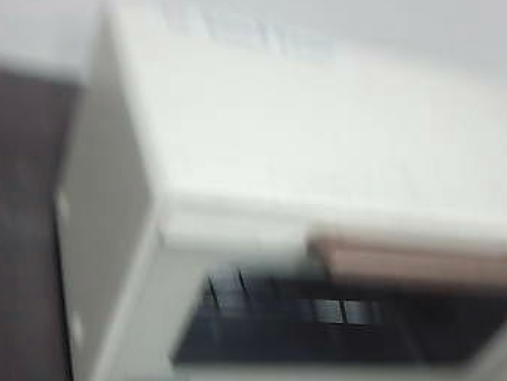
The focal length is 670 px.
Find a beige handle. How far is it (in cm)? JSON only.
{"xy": [357, 259], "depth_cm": 31.7}
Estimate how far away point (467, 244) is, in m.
0.361
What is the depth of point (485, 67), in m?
0.803
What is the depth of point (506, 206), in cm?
37.7
